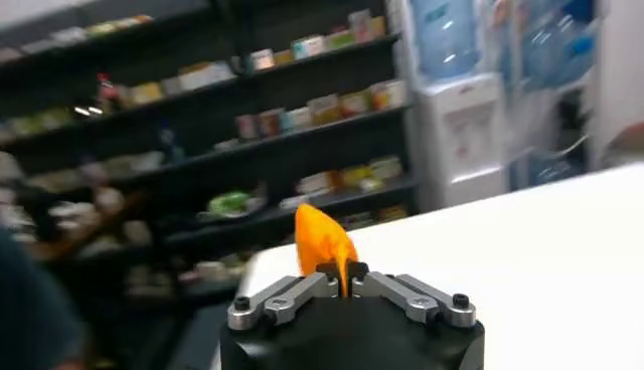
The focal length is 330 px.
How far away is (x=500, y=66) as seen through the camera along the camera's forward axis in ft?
5.282

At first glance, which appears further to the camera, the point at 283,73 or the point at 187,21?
the point at 283,73

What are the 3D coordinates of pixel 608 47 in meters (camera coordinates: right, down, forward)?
(1.495, -0.740, 1.729)

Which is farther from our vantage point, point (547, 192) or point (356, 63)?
point (356, 63)

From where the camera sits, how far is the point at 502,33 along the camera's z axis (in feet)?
4.887

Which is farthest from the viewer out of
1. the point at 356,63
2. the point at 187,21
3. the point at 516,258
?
the point at 356,63

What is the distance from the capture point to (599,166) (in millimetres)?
1789

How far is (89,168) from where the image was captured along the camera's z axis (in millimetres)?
1767

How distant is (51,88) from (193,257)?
1181 millimetres

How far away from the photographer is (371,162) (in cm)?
185.0

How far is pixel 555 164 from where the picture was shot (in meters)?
1.676

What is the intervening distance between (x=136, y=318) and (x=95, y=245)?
1.627ft

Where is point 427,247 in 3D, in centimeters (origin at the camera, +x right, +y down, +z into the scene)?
(17.0, 10.0, 55.0)

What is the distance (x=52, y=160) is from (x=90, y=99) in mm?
499

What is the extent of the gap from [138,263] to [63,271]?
951 millimetres

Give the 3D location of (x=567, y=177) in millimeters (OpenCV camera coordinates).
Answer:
(1230, -54, 1664)

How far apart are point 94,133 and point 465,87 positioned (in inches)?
75.76

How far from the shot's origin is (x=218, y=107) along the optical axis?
5.828 ft

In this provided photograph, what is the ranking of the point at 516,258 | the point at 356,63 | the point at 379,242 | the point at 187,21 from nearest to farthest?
the point at 516,258, the point at 379,242, the point at 187,21, the point at 356,63

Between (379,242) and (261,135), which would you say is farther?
(261,135)

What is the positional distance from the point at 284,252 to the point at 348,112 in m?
1.188

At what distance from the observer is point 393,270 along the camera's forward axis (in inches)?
20.44

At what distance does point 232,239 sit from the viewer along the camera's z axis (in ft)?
6.485
